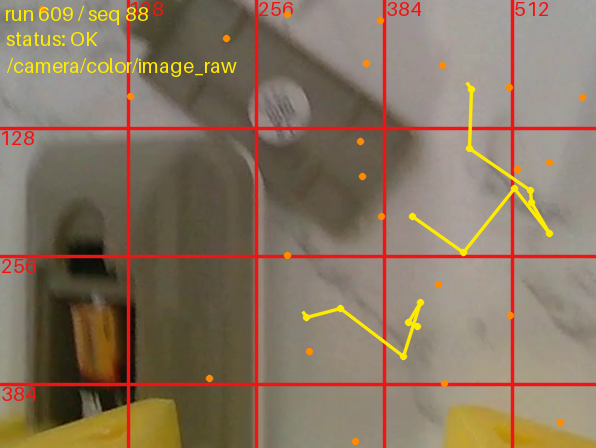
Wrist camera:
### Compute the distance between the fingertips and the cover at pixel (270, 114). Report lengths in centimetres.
5.6

